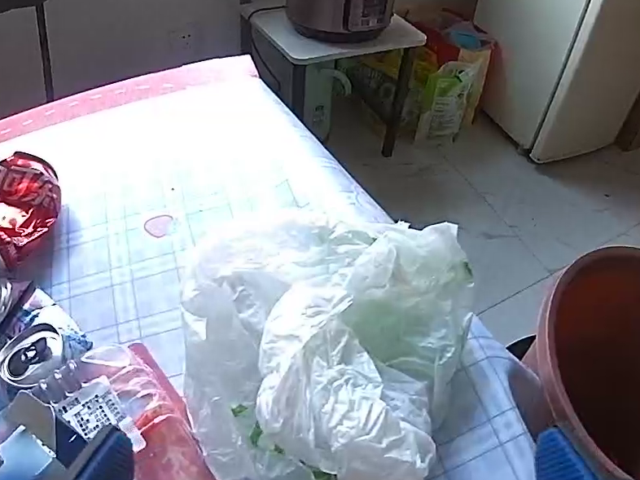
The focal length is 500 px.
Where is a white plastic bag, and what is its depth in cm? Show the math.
Position in the image: (325, 332)
Edges: (185, 354), (451, 376)
Size in the image = √((451 − 185)² + (376 − 354)²) = 267 px
True size ≈ 14.3 cm
Depth = focal length × true size / size in the image = 500 × 14.3 / 267 = 26.8 cm
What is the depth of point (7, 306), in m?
0.31
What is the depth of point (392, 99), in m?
1.41
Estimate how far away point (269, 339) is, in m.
0.24
